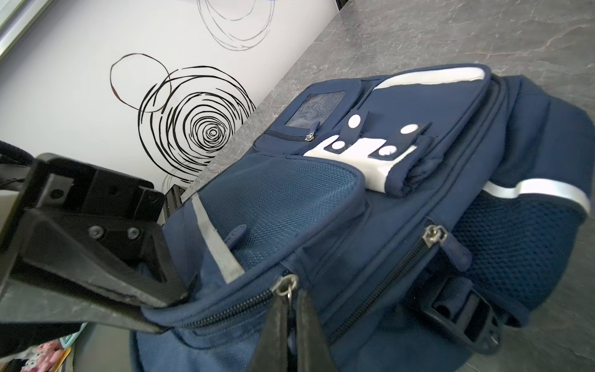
[request] Distance of the spot at (444, 55) from the lens?
[reply] 32.1 centimetres.
[request] The spot at (256, 143) and the spot at (402, 260): which is further from the camera?
[reply] The spot at (256, 143).
[request] Between the spot at (90, 286) and the spot at (119, 230), which is nearer the lens?
[reply] The spot at (90, 286).
[request] Given 5 centimetres, is the spot at (318, 213) nearer the camera than that? Return a boolean.
[reply] False
[request] Could you check if the spot at (73, 99) is closer to the camera than 90 centimetres? Return a boolean.
[reply] True
